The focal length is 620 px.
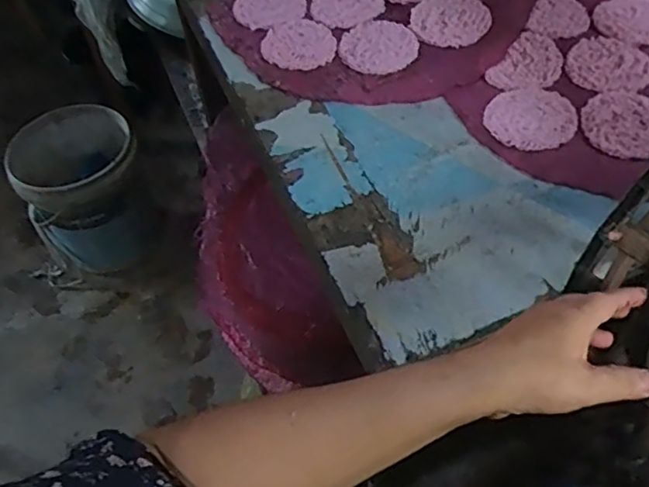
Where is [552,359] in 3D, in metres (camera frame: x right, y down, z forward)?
(0.126, 0.064, 0.342)

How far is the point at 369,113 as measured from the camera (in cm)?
58.4

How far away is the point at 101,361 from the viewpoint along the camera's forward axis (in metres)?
1.53

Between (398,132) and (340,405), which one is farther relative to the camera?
(398,132)

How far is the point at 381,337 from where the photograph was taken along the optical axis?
1.415 feet

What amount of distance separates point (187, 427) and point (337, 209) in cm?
22.1

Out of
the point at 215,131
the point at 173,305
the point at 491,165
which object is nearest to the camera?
the point at 491,165

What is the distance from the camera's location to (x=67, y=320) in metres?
1.61

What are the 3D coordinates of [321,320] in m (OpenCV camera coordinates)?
(-0.003, 0.085, 0.682)

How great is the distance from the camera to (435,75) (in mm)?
606

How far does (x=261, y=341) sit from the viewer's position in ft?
2.34

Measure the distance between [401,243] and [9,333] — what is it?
142.2 centimetres

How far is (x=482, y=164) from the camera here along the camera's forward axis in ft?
1.75

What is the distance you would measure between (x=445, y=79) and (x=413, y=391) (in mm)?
361

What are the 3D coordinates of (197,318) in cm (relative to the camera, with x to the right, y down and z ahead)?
(-31.8, 18.7, 154.6)

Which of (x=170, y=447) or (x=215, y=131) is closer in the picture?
(x=170, y=447)

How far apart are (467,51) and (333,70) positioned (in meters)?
0.14

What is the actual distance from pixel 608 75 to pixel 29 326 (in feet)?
4.89

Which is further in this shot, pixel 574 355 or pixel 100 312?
pixel 100 312

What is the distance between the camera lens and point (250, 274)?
29.18 inches

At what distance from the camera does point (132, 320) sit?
1.60 meters

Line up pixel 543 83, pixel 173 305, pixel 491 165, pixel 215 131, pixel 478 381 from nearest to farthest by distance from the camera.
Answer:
pixel 478 381 → pixel 491 165 → pixel 543 83 → pixel 215 131 → pixel 173 305

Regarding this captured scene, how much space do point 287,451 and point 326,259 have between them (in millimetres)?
174
